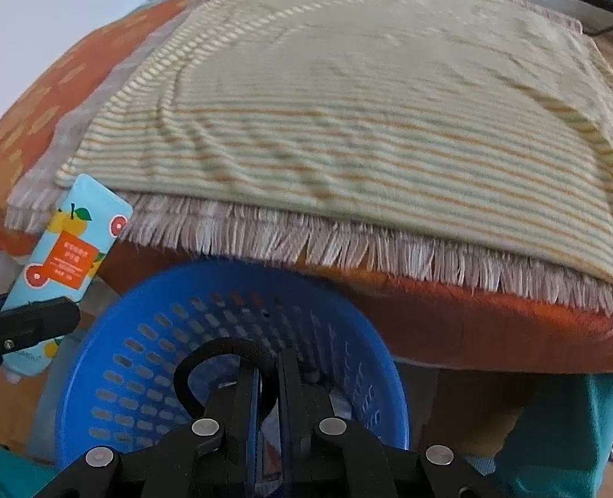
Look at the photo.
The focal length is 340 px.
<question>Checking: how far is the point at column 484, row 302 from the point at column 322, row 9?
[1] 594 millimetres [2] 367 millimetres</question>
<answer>[2] 367 millimetres</answer>
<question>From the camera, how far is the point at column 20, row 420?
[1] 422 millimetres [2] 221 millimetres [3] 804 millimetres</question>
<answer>[1] 422 millimetres</answer>
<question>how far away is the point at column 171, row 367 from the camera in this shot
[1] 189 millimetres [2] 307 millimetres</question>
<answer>[2] 307 millimetres</answer>
